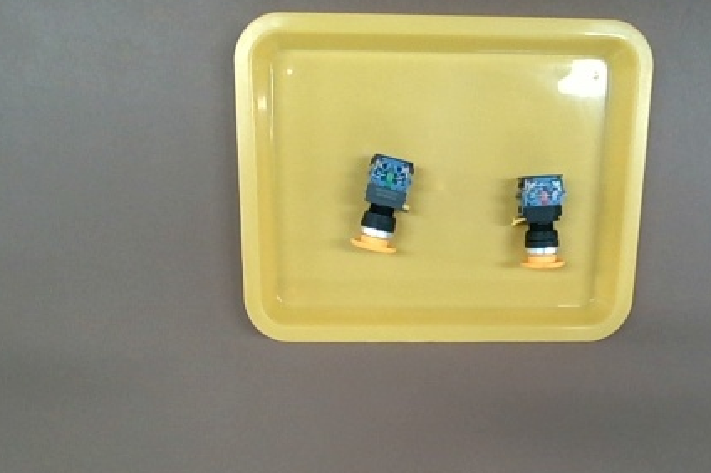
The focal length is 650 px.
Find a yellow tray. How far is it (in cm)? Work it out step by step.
Pixel: (482, 99)
Edge pixels: (240, 176), (641, 176)
Apparent size = 641 - 240 = 401 px
Physical size ~ 33.3 cm
Distance from the camera = focal length * physical size / apparent size = 650 * 33.3 / 401 = 54.0 cm
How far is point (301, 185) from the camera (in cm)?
55.5
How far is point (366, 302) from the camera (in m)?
0.580
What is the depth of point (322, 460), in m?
0.610
